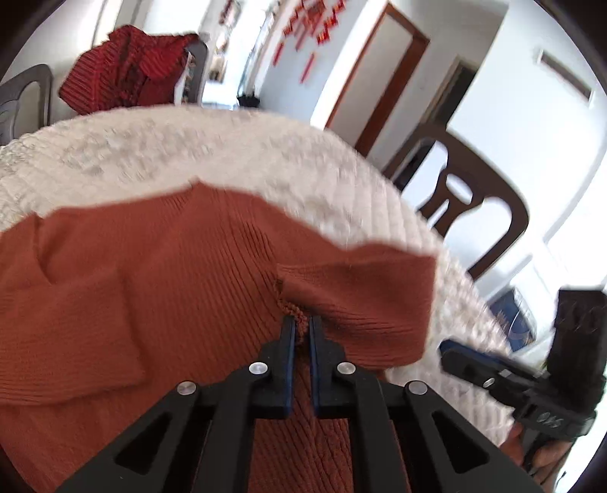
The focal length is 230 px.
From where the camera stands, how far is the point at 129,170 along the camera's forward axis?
0.614 ft

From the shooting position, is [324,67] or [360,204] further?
[324,67]

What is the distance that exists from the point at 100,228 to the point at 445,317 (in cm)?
33.0

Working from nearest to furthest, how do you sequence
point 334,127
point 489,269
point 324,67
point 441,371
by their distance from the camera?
point 441,371 < point 489,269 < point 324,67 < point 334,127

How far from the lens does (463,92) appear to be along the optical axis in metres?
1.459

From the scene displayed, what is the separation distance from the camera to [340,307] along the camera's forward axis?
0.135 metres

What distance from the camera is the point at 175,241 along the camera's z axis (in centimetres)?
14.4

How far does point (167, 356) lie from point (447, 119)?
2.740m

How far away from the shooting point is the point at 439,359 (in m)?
0.174

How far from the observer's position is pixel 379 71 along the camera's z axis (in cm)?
171.2

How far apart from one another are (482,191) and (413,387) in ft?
1.775

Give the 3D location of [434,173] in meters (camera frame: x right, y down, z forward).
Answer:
(0.774, -0.503, 1.112)

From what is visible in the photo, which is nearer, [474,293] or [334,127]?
[474,293]

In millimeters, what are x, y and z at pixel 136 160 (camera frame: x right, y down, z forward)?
(-186, -115, 200)

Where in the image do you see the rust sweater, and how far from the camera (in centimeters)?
(182,273), 13.0 centimeters

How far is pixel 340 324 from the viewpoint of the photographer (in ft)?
0.431

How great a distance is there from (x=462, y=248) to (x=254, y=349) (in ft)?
4.312

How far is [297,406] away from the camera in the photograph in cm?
10.1
